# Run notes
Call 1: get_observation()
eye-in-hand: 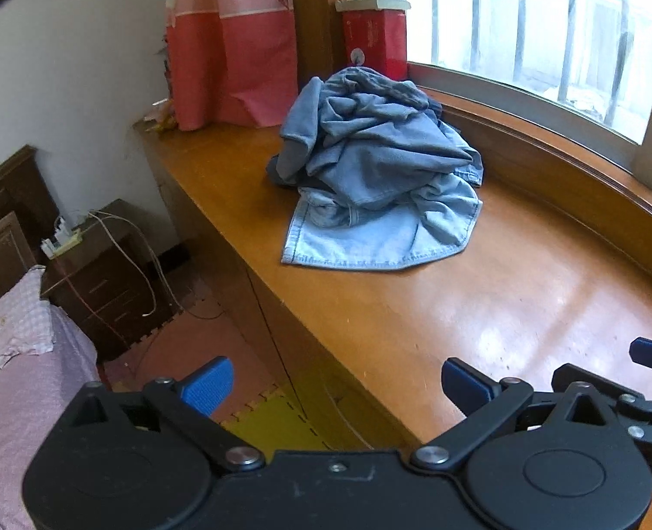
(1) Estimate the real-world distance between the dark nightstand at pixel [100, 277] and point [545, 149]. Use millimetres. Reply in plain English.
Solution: Roughly 1250 millimeters.
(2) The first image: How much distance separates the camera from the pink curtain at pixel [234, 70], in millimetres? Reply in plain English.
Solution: Somewhere near 654 millimeters.
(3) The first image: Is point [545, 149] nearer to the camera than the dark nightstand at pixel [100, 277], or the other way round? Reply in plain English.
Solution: That would be point [545, 149].
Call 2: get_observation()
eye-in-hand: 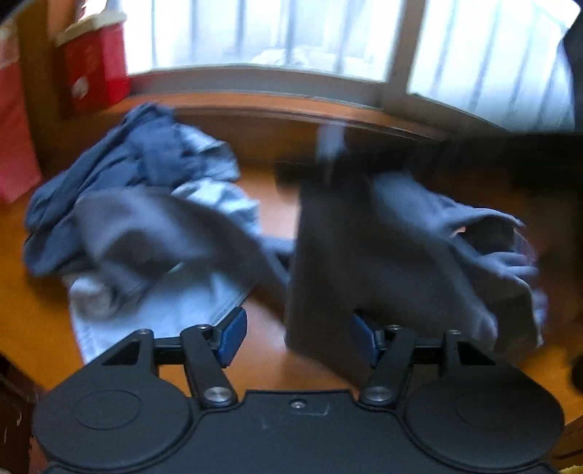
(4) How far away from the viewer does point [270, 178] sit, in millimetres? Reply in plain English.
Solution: The camera is 383 millimeters from point [270, 178].
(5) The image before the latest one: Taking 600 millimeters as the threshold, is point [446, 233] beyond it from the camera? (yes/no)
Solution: no
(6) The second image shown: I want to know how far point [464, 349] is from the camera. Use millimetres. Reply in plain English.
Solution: I'd estimate 74 millimeters.
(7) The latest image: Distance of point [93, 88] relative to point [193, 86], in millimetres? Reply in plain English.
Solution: Best guess: 217 millimeters.
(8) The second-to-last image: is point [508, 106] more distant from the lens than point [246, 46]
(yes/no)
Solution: no
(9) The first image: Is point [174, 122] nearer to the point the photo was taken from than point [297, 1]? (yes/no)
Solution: no
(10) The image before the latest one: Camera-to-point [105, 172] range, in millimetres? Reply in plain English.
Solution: About 993 millimeters.
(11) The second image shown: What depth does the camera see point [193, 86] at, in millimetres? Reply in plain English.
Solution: Approximately 440 millimeters.
